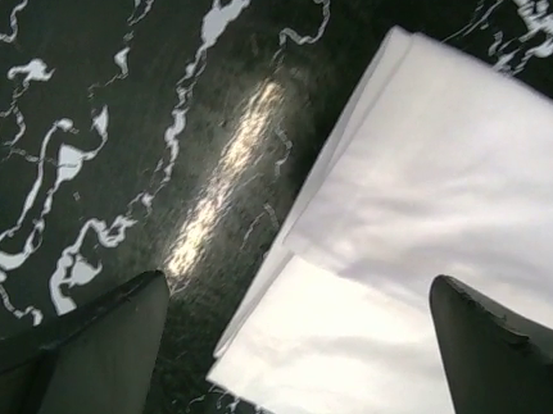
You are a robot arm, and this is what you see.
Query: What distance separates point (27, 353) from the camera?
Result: about 8.7 cm
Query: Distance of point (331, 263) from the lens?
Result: about 23.1 cm
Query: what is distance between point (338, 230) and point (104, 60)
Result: about 14.3 cm
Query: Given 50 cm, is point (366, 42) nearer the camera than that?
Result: yes
